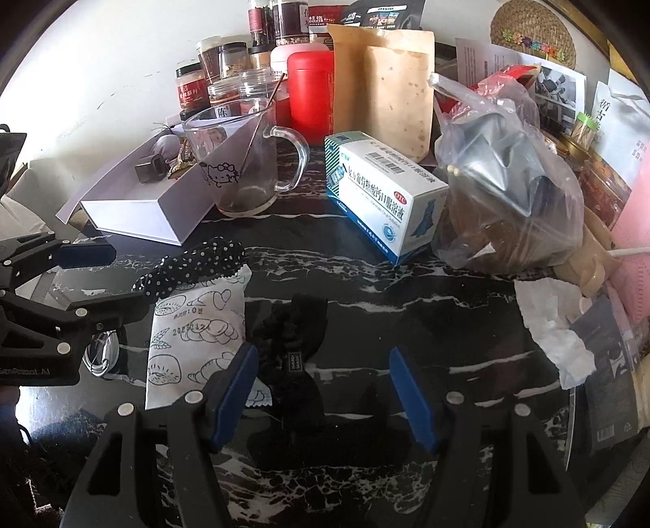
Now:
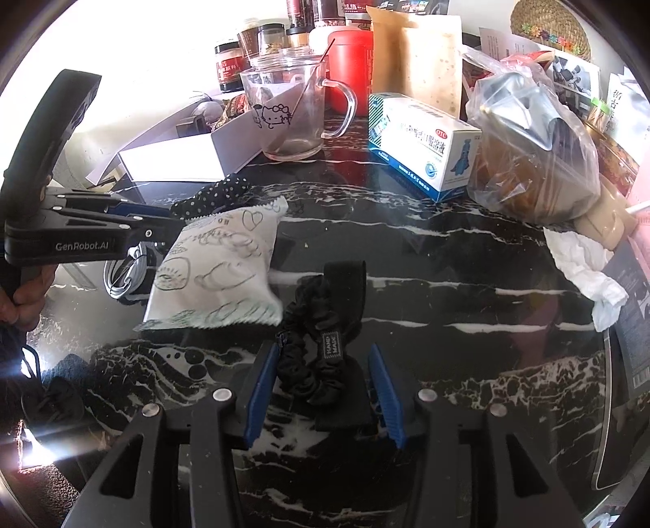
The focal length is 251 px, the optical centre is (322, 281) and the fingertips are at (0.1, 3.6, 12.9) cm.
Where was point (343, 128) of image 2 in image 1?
[297, 178]
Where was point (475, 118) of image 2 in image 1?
[444, 169]
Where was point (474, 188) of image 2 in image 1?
[438, 245]
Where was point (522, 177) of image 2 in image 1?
[493, 237]
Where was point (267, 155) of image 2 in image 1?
[220, 210]
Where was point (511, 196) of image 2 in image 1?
[479, 255]
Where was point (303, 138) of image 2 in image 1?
[258, 186]
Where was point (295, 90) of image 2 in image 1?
[244, 139]
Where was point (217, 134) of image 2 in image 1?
[164, 198]
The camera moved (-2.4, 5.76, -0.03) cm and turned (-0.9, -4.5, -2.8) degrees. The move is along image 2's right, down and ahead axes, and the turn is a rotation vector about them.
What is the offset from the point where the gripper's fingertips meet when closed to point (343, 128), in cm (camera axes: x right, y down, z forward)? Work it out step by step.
Same point in image 1: (297, 178)
Lens distortion: too large to triangulate
Depth ≈ 21.9 cm
Right of the camera ≈ 2.2 cm
Down from the camera ≈ -15.5 cm
From the fingertips = (right, down, depth) − fingertips = (2.2, -15.5, 21.9) − (0.1, 3.6, 12.9) = (2.1, -19.1, 9.0) cm
Between the fingers? no
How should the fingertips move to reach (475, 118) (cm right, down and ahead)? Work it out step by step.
Same point in image 1: (444, 169)
Lens distortion: too large to triangulate
Depth ≈ 15.3 cm
Right of the camera ≈ 13.4 cm
Down from the camera ≈ -14.2 cm
From the fingertips = (right, down, depth) − fingertips = (13.4, -14.2, 15.3) − (0.1, 3.6, 12.9) = (13.3, -17.8, 2.4) cm
Between the fingers? no
